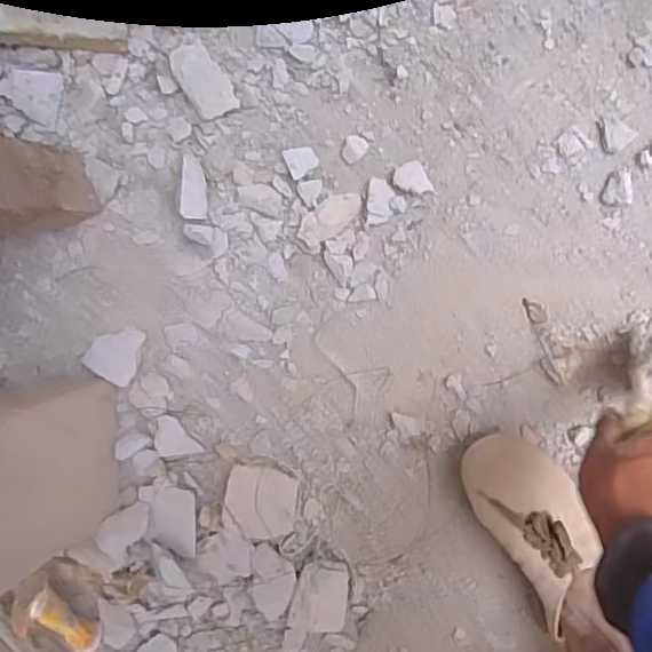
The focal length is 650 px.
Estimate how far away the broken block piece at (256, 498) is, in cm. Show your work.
Endpoints: (260, 465), (260, 541)
Physical span: about 8.1 cm
Span in pixels = 541 - 465 = 76 px
Depth = focal length * physical span / span in pixels = 650 * 8.1 / 76 = 69.3 cm
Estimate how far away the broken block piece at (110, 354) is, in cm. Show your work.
Endpoints: (133, 327), (103, 379)
Physical span: about 6.5 cm
Span in pixels = sqrt((133 - 103)^2 + (379 - 327)^2) = 60 px
Depth = focal length * physical span / span in pixels = 650 * 6.5 / 60 = 70.4 cm
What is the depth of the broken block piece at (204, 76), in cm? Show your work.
Endpoints: (179, 46), (226, 114)
Physical span: about 8.2 cm
Span in pixels = sqrt((226 - 179)^2 + (114 - 46)^2) = 83 px
Depth = focal length * physical span / span in pixels = 650 * 8.2 / 83 = 64.2 cm
